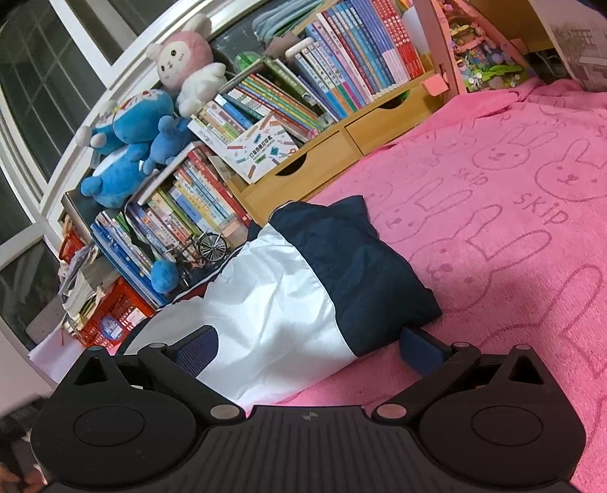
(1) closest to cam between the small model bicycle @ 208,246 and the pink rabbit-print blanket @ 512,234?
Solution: pink rabbit-print blanket
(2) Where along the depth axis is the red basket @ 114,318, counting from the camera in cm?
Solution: 63.3
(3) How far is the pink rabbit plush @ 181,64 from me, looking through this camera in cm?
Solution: 47.9
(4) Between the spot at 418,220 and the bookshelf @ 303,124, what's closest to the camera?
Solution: spot at 418,220
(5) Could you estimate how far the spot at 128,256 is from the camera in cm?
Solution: 58.3
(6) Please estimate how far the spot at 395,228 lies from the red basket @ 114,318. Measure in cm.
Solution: 74.6
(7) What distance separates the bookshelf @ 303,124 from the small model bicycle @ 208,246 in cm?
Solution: 33.3
